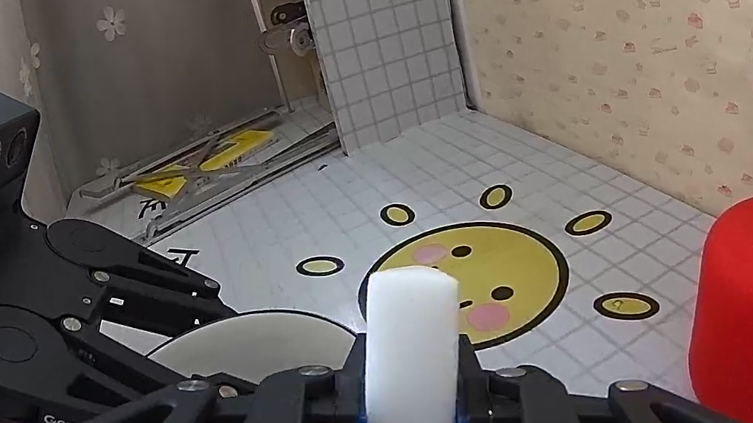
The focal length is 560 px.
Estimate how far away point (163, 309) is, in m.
0.220
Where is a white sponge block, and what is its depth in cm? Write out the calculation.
Position in the image: (412, 305)
Endpoints: (366, 381), (456, 382)
Apparent size = sqrt((456 - 366)^2 + (382 - 381)^2) = 90 px
Physical size ≈ 1.6 cm
Depth = focal length * physical size / apparent size = 560 * 1.6 / 90 = 10.0 cm
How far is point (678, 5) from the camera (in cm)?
28.0
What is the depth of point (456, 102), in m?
0.548
